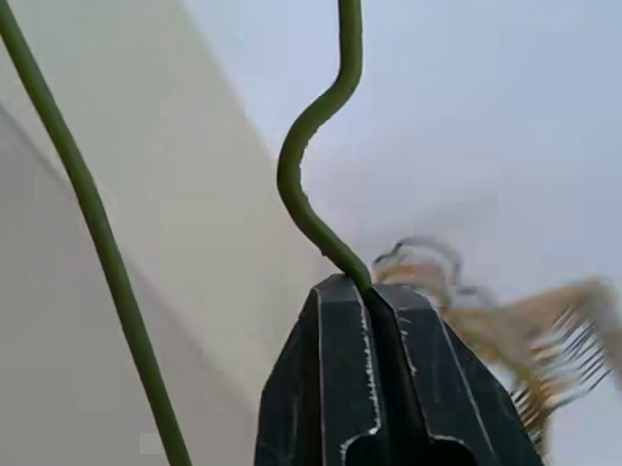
What's the camera's distance to the spot at pixel (376,419)? Report lengths in metres. Format: JSON

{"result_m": 0.060}

is the spot at pixel (372,307) more distant from the lens than the spot at pixel (442,407)
Format: JSON

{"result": true}

Tell me the distance from the viewpoint to the spot at pixel (430,390). Report lengths in metres. Format: JSON

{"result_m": 0.063}

Tell me how far into the scene the spot at pixel (315,337) sits, measured from the camera. Report lengths in metres. Format: JSON

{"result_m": 0.072}

Distance between the spot at pixel (315,337) and the spot at pixel (372,307) please
Report lengths in metres. Format: JSON

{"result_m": 0.013}

